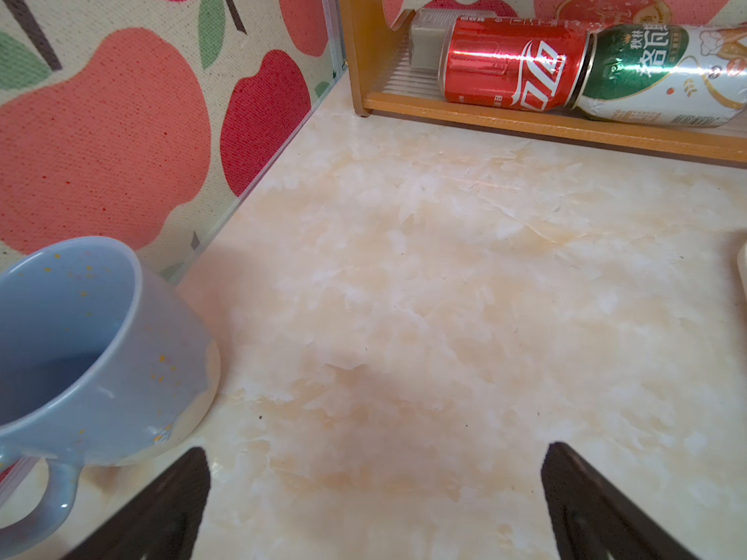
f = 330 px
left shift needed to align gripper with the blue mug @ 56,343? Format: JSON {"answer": true}
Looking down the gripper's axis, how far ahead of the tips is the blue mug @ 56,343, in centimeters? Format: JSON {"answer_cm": 8.6}
